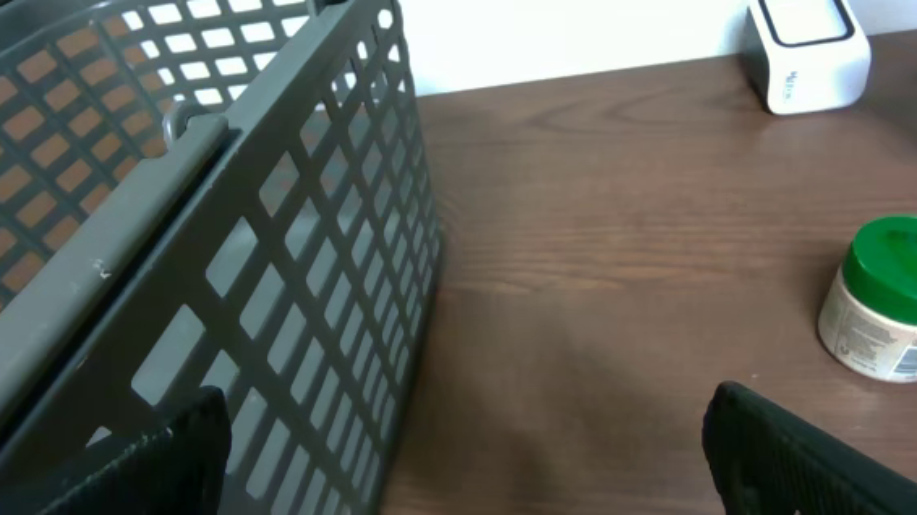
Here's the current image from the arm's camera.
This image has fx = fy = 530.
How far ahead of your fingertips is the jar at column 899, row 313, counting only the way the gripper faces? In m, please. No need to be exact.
About 0.16 m, forward only.

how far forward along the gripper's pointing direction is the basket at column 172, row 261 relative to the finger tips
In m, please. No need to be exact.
Approx. 0.04 m.

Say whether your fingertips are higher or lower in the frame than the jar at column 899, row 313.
The fingertips are lower in the frame.

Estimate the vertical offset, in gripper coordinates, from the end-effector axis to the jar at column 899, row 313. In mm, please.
Move 97 mm down.

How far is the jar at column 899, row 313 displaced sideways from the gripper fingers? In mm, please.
That's 238 mm to the right.

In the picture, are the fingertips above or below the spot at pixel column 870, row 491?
In the picture, the fingertips are above the spot at pixel column 870, row 491.

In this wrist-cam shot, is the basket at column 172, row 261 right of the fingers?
nope

